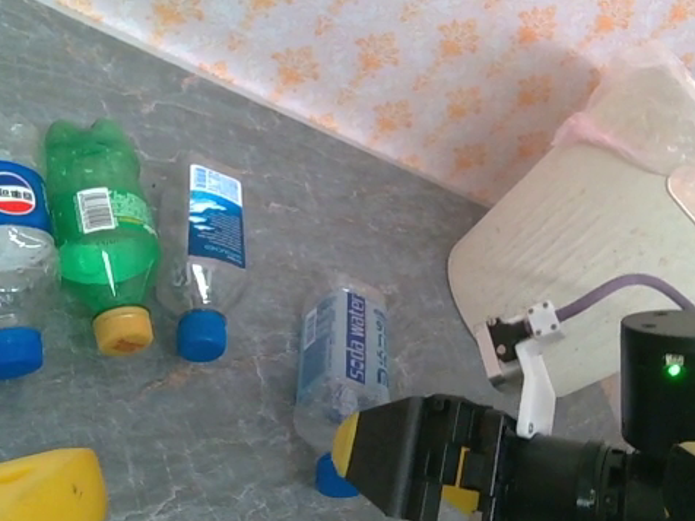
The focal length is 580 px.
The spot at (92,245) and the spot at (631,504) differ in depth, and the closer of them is the spot at (631,504).
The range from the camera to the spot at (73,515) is 0.089 m.
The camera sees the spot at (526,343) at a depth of 0.323 m.
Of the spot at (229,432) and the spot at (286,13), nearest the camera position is the spot at (229,432).
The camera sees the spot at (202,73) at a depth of 0.601 m.
